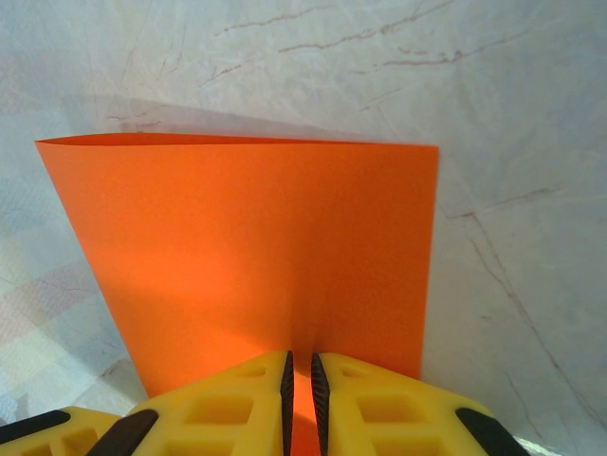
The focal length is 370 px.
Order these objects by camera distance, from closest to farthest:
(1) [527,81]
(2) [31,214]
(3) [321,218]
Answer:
1. (1) [527,81]
2. (3) [321,218]
3. (2) [31,214]

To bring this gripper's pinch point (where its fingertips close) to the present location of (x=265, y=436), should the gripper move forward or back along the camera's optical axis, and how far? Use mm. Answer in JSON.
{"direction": "back", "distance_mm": 37}

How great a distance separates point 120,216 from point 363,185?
7.0cm

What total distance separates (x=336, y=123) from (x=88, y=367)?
0.581 ft

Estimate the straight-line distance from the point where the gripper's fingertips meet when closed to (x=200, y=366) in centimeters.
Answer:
4.1

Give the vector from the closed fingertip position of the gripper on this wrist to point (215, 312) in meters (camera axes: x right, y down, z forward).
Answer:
(-0.024, -0.013, 0.008)

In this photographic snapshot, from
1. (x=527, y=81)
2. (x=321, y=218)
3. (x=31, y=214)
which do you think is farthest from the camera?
(x=31, y=214)

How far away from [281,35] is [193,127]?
0.030m

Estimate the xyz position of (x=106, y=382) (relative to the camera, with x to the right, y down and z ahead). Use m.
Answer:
(-0.090, 0.071, 0.172)

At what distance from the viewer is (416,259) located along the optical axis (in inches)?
2.63

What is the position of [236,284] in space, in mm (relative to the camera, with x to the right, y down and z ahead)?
(-15, 14, 92)

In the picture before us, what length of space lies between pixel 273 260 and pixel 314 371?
0.028 m

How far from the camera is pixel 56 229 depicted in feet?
0.447

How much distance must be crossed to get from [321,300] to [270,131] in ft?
0.122

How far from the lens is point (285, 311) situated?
88 mm

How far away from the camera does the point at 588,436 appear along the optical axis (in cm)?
6.4

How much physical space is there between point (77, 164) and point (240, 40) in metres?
0.062

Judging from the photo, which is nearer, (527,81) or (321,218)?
(527,81)

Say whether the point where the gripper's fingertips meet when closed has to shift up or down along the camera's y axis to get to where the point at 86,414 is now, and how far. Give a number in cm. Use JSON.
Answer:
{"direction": "down", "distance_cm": 3.4}

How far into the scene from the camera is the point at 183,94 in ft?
0.261

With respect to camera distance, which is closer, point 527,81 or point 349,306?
point 527,81

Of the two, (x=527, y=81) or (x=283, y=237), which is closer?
(x=527, y=81)

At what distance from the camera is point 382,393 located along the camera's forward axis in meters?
0.069

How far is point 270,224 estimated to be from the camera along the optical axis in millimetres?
79

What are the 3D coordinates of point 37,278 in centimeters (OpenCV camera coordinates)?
(-11.7, 2.2, 16.5)

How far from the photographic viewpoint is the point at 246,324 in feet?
0.318

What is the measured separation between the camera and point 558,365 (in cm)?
6.2
